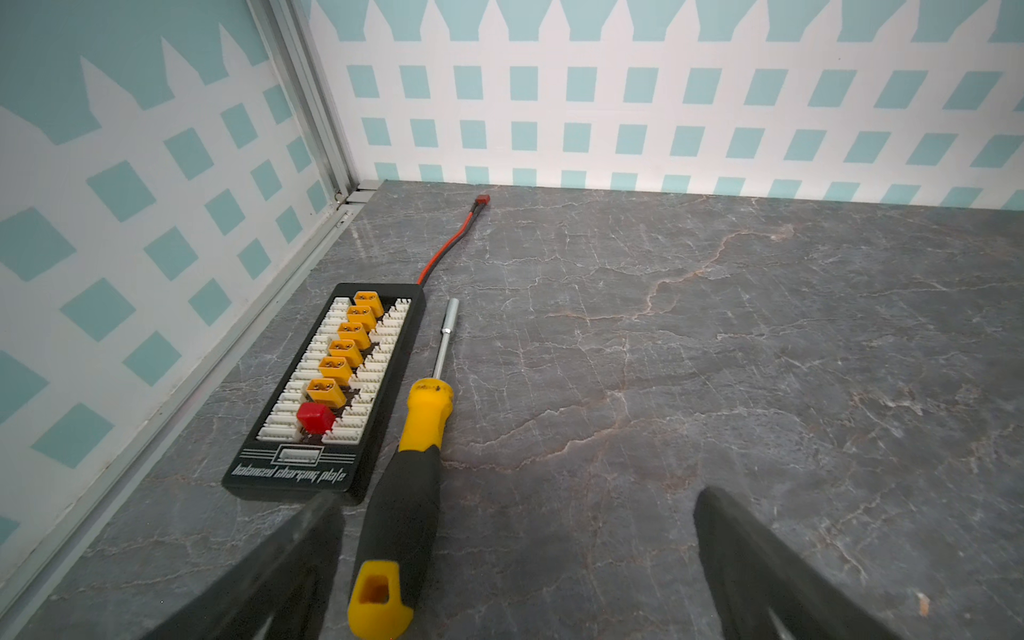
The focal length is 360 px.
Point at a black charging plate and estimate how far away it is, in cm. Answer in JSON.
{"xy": [332, 387], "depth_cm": 20.3}
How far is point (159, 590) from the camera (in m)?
0.16
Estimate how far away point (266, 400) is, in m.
0.23
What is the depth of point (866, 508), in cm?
17.8
